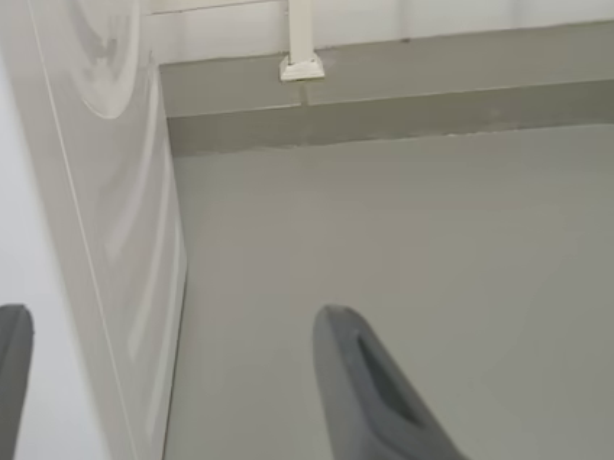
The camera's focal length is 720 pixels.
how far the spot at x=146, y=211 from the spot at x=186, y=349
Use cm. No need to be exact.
21 cm

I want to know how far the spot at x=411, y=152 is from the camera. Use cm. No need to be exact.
109 cm

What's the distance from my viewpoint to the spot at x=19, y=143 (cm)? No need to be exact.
32 cm

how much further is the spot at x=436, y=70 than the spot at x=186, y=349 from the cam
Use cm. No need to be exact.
41 cm

